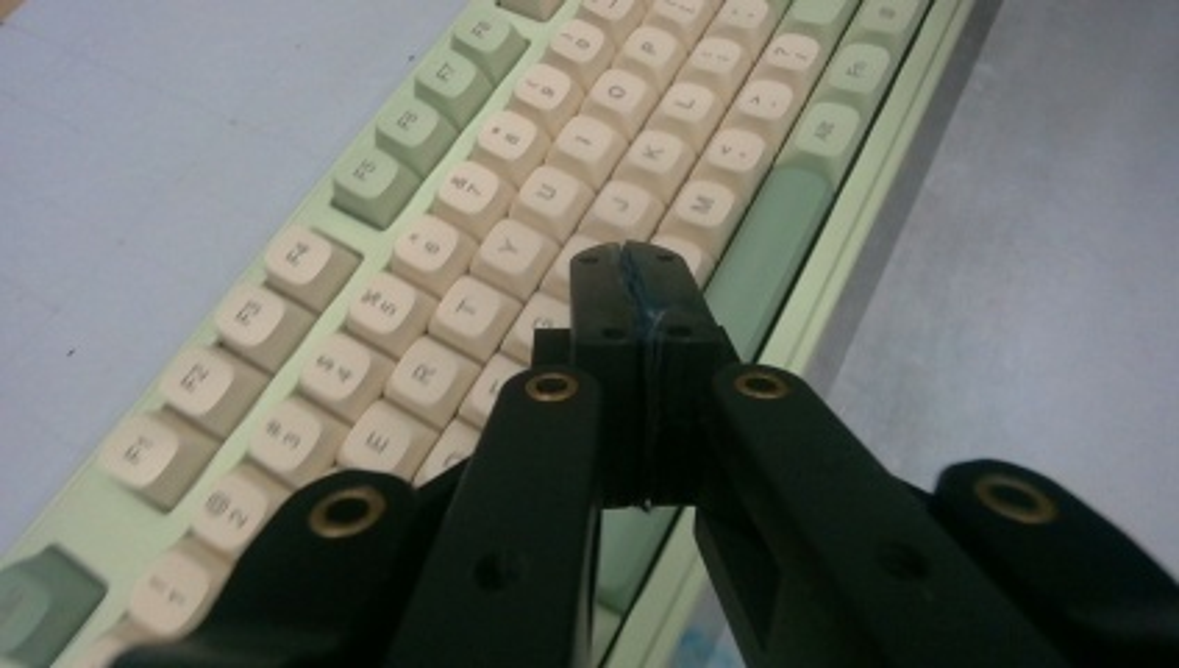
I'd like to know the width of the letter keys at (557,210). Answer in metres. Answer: 0.017
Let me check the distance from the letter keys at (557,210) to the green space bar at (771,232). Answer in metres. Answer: 0.054
